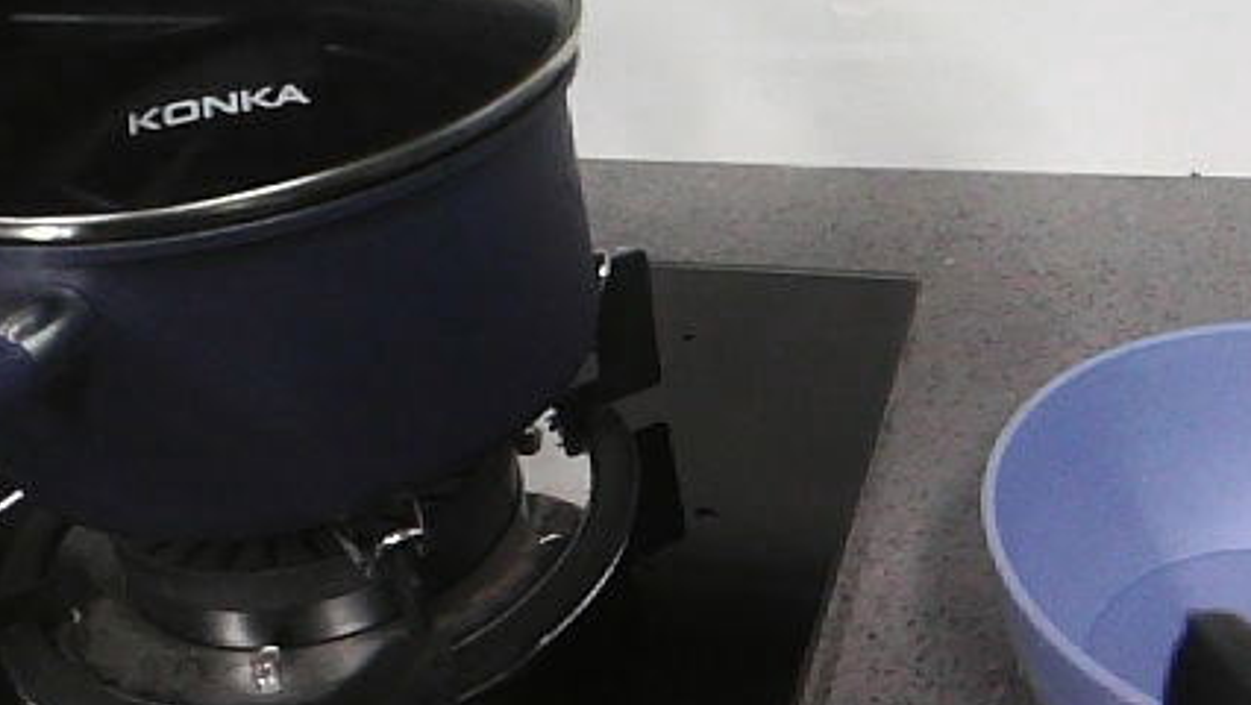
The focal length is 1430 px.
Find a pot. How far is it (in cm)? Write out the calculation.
Pixel: (248, 283)
Endpoints: (213, 36), (248, 532)
Size in pixels = √((248 − 213)² + (532 − 36)²) = 497 px
Real size ≈ 11.1 cm
Distance = focal length × real size ÷ size in pixels = 1430 × 11.1 ÷ 497 = 31.9 cm
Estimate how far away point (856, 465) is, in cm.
44.3
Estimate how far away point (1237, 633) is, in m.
0.110
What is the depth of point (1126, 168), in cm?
60.9
